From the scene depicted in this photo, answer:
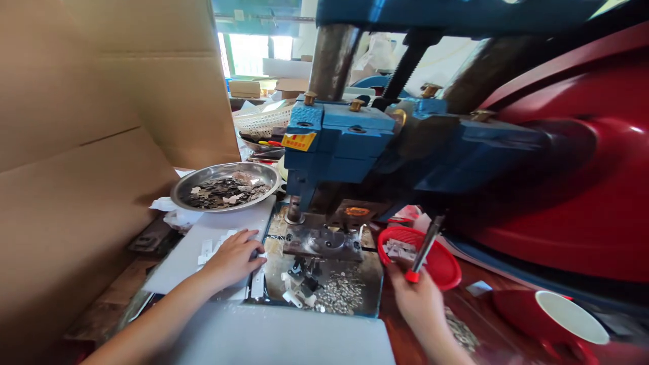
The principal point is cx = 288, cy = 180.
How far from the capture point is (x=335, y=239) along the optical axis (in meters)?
0.34

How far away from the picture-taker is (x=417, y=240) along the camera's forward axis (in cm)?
47.4

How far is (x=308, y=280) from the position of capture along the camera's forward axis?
12.59 inches

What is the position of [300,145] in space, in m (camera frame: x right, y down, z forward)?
(0.009, -0.036, 0.123)

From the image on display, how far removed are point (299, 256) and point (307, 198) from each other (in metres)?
0.22

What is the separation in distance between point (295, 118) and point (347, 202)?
5.75 inches

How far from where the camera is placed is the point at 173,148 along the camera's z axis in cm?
67.6

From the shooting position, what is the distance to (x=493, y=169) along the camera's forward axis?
0.12 meters

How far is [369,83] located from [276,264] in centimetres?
101.8

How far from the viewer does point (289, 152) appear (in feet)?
0.43

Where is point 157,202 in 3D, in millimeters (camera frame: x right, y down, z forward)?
(-304, 70, 362)

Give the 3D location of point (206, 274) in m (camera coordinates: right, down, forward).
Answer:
(-0.135, 0.203, 0.255)

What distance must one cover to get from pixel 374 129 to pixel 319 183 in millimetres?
117

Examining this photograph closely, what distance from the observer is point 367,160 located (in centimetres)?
13.1

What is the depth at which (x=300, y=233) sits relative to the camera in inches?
15.57

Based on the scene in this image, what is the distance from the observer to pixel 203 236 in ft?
1.26
